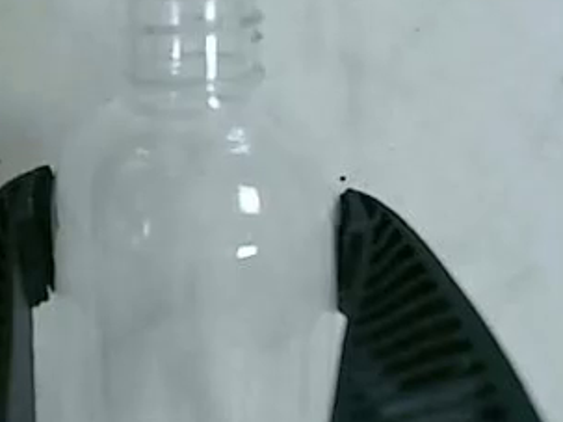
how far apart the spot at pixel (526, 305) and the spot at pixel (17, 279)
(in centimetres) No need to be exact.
Close to 12 centimetres.
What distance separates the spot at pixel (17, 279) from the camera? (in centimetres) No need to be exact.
Roughly 11 centimetres.
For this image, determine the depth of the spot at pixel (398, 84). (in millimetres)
180 millimetres, roughly.
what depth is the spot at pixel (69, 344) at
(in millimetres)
Depth: 153 millimetres.
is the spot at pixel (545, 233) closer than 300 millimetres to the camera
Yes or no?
Yes.
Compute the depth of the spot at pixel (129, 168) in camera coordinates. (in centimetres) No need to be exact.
I'd estimate 15 centimetres.
